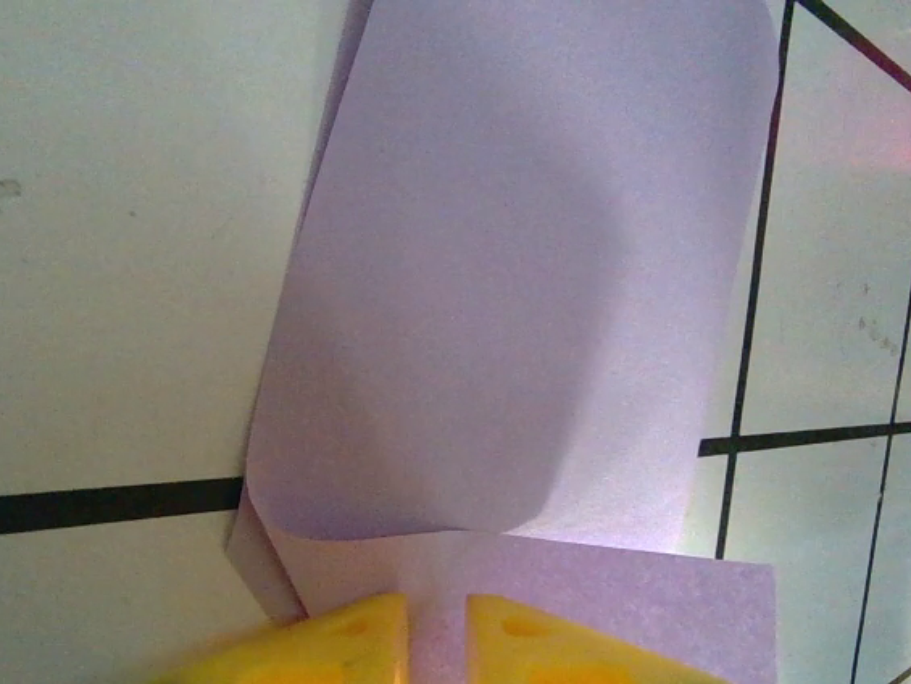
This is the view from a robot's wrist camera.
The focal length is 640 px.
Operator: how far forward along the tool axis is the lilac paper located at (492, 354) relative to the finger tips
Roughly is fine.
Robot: about 1 in
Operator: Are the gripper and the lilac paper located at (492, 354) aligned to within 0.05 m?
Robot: yes
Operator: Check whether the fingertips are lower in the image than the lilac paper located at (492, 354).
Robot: yes
